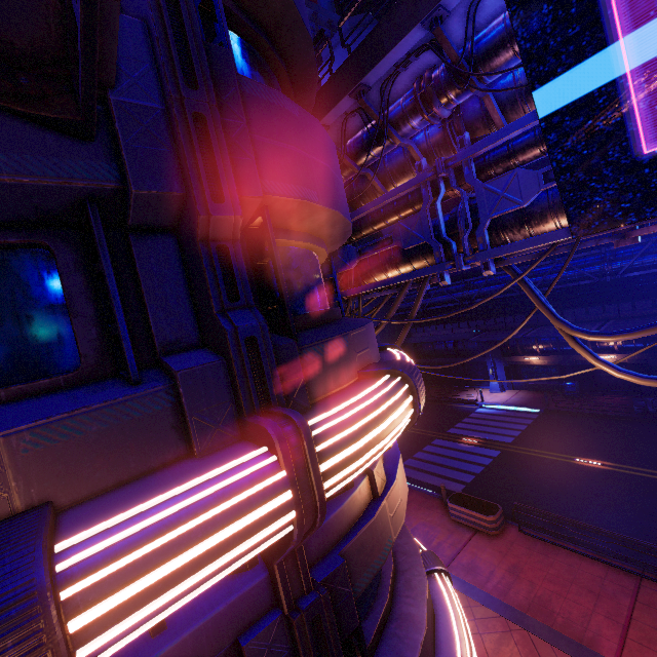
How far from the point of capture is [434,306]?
32.7m

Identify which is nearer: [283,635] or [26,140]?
[26,140]

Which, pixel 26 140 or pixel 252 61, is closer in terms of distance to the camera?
pixel 26 140

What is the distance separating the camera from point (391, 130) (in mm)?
7871

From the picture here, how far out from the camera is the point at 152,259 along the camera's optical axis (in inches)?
126

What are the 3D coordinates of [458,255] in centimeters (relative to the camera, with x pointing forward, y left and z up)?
(738, -292, 165)

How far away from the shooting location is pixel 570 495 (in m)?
15.1

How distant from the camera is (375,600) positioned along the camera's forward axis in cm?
525

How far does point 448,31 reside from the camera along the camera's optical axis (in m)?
6.36

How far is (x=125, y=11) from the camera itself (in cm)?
318

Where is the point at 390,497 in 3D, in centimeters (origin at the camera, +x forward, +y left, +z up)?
(468, -88, -240)

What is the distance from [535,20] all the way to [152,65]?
5390mm

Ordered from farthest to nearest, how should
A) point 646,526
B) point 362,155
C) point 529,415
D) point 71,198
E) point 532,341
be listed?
1. point 532,341
2. point 529,415
3. point 646,526
4. point 362,155
5. point 71,198

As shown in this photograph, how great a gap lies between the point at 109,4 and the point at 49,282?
7.08ft

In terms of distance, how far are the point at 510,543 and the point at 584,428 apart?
1205 centimetres

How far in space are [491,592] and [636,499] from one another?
835 cm

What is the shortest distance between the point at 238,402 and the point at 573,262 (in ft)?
94.5

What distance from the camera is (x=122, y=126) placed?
2.65 m

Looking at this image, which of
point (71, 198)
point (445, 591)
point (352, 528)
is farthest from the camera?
point (445, 591)

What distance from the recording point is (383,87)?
7621mm

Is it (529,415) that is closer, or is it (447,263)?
(447,263)

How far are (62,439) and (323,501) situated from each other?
1.99 metres

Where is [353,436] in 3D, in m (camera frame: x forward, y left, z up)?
(3.05, -0.23, -1.01)
